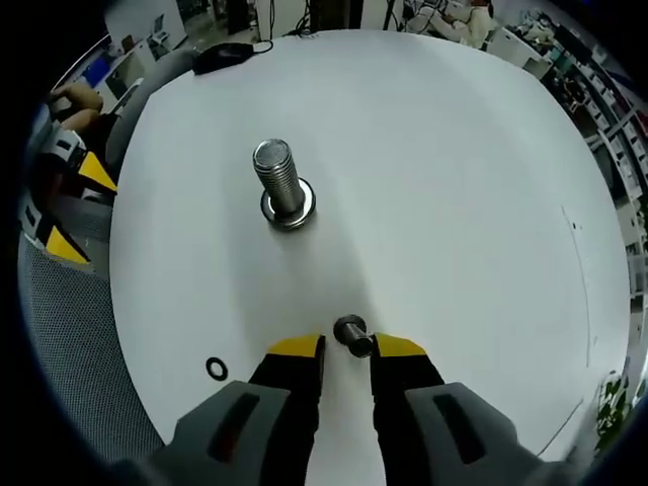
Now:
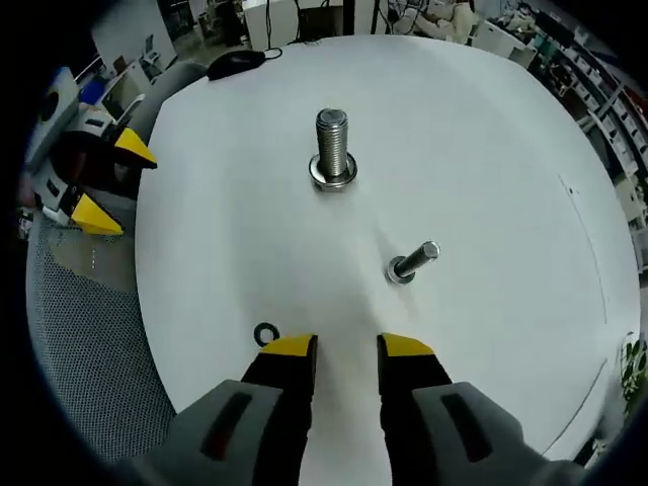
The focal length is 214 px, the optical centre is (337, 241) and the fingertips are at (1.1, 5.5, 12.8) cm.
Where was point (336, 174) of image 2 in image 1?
[291, 212]
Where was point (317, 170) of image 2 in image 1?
[270, 205]
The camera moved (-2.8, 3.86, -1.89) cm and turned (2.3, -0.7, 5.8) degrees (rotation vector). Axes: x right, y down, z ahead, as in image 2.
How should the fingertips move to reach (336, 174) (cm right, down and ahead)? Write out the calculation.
In image 1: (291, 212)
Lens distortion: small
With the camera's turn undone = (291, 212) rotated by (-2.3, 0.7, -5.8) degrees = (292, 225)
Shift in y = 225 - 174 = 51 px
Pixels from centre = 225 - 241 = -16 px
Depth = (focal length * move down - pixels from centre * move ahead) / shift = (214 * 3.86 - (-16) * (-1.89)) / 51 = (826.04 - 30.24) / 51 = 795.8 / 51 = 15.6 cm
Right of the camera ~ 0.0 cm
Down from the camera ~ -5.1 cm
Offset = (right, down, depth) - fingertips = (0.0, -5.1, 15.6) - (1.1, 5.5, 12.8) = (-1.1, -10.6, 2.8) cm
Between the fingers? no
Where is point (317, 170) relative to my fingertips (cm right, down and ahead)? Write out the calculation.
In image 1: (270, 205)
Lens distortion: small
With the camera's turn undone = (270, 205) rotated by (-2.3, 0.7, -5.8) degrees = (270, 221)
Shift in y = 221 - 170 = 51 px
Pixels from centre = 221 - 241 = -20 px
Depth = (focal length * move down - pixels from centre * move ahead) / shift = (214 * 3.86 - (-20) * (-1.89)) / 51 = (826.04 - 37.8) / 51 = 788.24 / 51 = 15.5 cm
Right of the camera ~ -1.5 cm
Down from the camera ~ -5.4 cm
Offset = (right, down, depth) - fingertips = (-1.5, -5.4, 15.5) - (1.1, 5.5, 12.8) = (-2.6, -10.9, 2.7) cm
Between the fingers? no
